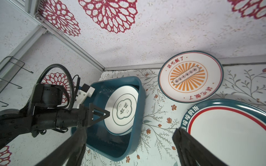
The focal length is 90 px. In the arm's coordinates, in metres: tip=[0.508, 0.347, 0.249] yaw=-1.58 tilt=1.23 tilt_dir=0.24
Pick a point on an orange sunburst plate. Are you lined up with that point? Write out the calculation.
Orange sunburst plate: at (190, 77)
Going straight down, the gripper lands at: (180, 150)
Offset right in the image ≈ 0.088 m
Offset up in the image ≈ 0.175 m
Image right, in the arm's axes = (cos(yaw), sin(yaw)) = (cos(-1.58), sin(-1.58)) = (-0.009, -1.000)
Image up, in the arm's axes = (-sin(yaw), cos(yaw)) = (1.000, -0.009)
Move = offset right × image right + offset up × image up = 0.088 × (-0.009, -1.000) + 0.175 × (1.000, -0.009) = (0.174, -0.090) m
Target = tip + move = (0.508, 0.347) + (0.174, -0.090) = (0.682, 0.257) m
Distance to move = √(0.174² + (-0.090)²) = 0.196 m
Lined up (within 0.02 m)? 0.196 ≥ 0.02, so no
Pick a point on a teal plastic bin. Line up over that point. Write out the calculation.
Teal plastic bin: at (138, 115)
Going straight down, the gripper lands at: (180, 150)
Offset right in the image ≈ -0.080 m
Offset up in the image ≈ 0.081 m
Image right, in the arm's axes = (cos(yaw), sin(yaw)) = (cos(-1.58), sin(-1.58)) = (-0.009, -1.000)
Image up, in the arm's axes = (-sin(yaw), cos(yaw)) = (1.000, -0.009)
Move = offset right × image right + offset up × image up = -0.080 × (-0.009, -1.000) + 0.081 × (1.000, -0.009) = (0.082, 0.079) m
Target = tip + move = (0.508, 0.347) + (0.082, 0.079) = (0.590, 0.426) m
Distance to move = √(0.082² + 0.079²) = 0.114 m
Lined up already (within 0.02 m)? 0.114 ≥ 0.02, so no
